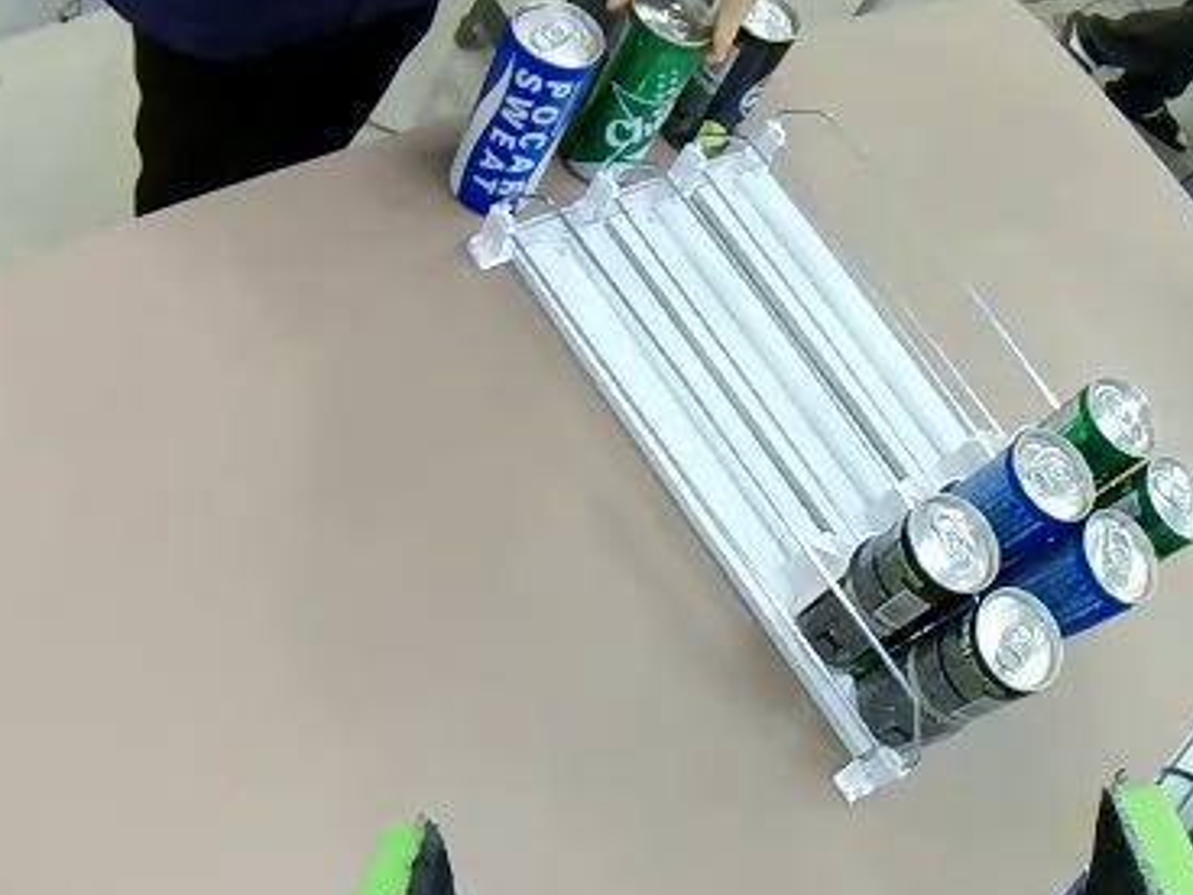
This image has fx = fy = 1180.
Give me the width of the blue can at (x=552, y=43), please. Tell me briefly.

Something like 5.0 cm.

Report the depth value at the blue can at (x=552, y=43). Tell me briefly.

Its depth is about 57.9 cm.

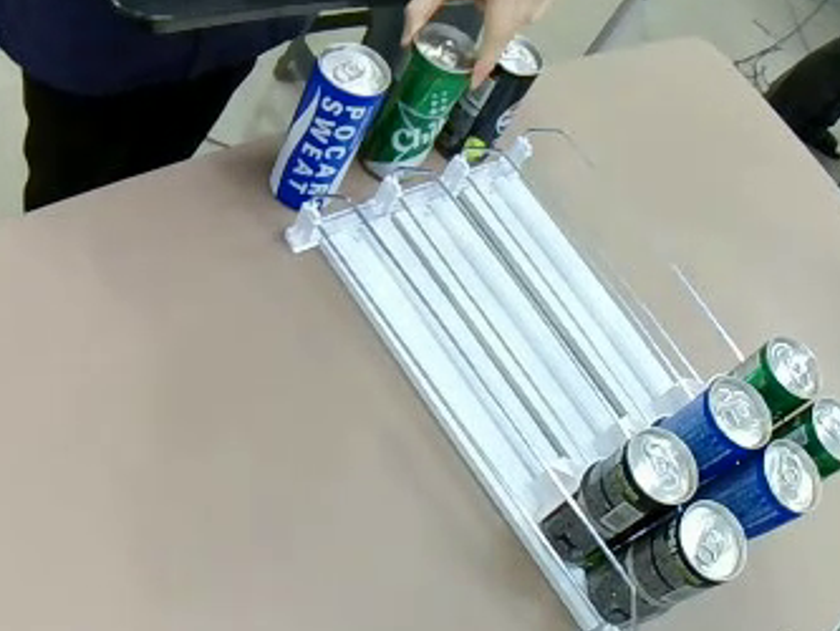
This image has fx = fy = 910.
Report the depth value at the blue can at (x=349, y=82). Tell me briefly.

Its depth is about 57.8 cm.

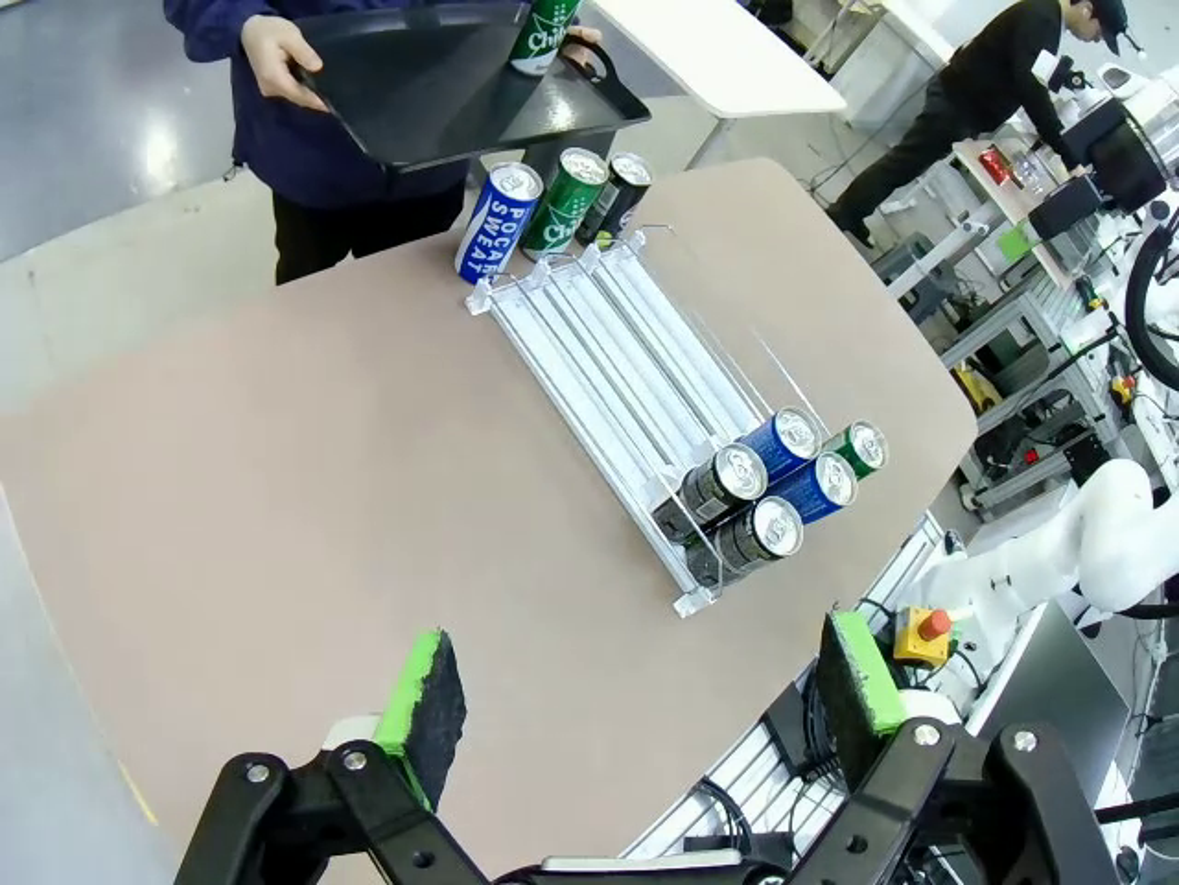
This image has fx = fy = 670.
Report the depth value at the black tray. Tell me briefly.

Its depth is about 64.0 cm.

